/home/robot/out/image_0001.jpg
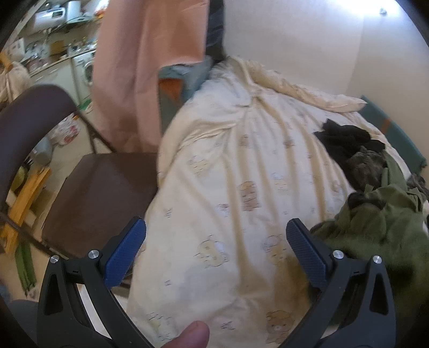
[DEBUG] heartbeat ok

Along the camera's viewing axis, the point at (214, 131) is 44 centimetres out.
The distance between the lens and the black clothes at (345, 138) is 47 centimetres.
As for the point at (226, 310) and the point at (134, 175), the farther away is the point at (134, 175).
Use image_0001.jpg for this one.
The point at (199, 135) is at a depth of 41 centimetres.
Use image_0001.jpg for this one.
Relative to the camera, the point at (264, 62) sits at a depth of 122 centimetres.
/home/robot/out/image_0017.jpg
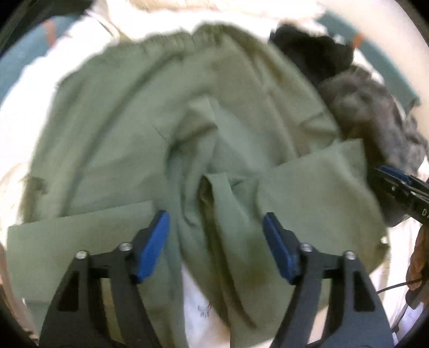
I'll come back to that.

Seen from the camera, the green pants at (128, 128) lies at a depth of 17 centimetres.
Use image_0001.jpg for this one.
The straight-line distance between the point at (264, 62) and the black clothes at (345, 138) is 116 centimetres.
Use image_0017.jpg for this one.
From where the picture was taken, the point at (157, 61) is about 21 centimetres away.
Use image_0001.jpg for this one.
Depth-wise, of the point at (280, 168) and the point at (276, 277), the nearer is the point at (276, 277).
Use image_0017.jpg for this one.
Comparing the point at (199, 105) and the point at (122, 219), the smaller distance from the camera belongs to the point at (122, 219).
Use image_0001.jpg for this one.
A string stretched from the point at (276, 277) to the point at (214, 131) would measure 37 centimetres.
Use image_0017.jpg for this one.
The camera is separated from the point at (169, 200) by 15 centimetres.
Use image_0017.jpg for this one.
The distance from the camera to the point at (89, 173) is 14 centimetres.
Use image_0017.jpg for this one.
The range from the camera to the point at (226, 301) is 12 centimetres.
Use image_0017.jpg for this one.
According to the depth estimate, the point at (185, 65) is 21 centimetres from the camera.
